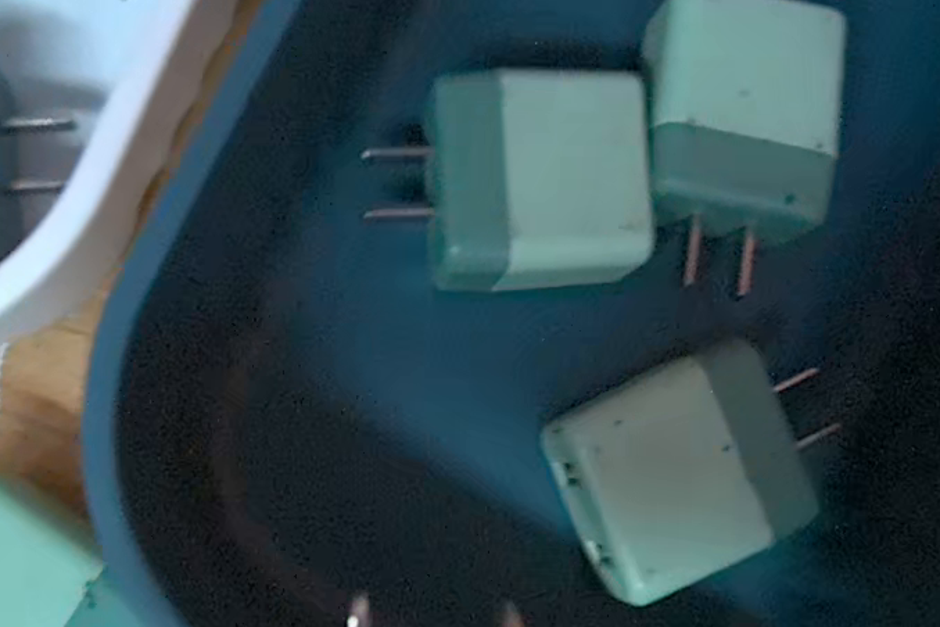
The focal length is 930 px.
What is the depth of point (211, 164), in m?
0.15
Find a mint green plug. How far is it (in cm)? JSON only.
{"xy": [678, 465], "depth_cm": 19.6}
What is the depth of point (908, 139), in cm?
23.3
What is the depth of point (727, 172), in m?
0.20
